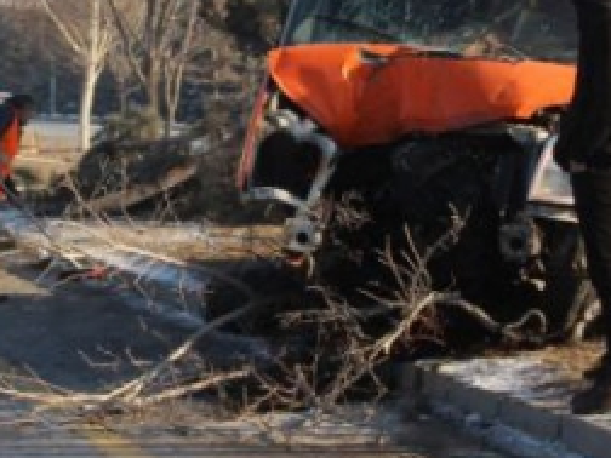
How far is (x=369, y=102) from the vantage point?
9.25 metres

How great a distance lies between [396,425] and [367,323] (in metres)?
0.99

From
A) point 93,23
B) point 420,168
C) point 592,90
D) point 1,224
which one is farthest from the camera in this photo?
point 93,23

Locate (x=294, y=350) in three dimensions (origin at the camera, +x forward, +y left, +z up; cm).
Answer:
(955, 6, -67)

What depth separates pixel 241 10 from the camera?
22.3 m

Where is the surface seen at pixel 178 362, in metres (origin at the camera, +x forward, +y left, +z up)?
(9.81, 0.72, -0.76)

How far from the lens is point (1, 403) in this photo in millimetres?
9104

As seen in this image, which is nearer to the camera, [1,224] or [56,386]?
[56,386]

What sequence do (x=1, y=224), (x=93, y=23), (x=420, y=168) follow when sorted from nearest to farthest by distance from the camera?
1. (x=420, y=168)
2. (x=1, y=224)
3. (x=93, y=23)

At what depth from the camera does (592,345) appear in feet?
31.3

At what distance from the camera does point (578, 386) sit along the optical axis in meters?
8.47

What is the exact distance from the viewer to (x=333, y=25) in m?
10.4

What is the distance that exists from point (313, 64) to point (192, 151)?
874cm

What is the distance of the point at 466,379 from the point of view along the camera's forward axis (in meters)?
8.75

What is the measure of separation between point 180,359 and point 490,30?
261 centimetres

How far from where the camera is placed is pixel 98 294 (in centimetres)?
1371

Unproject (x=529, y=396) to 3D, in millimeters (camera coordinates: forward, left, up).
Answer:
(8347, -1062, -794)

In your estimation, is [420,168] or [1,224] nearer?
[420,168]

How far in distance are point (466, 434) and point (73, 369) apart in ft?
9.24

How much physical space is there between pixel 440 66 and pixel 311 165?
0.90 metres

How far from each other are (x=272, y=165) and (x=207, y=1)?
46.1 ft

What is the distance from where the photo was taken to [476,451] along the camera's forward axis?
7964 millimetres

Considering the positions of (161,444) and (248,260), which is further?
(248,260)
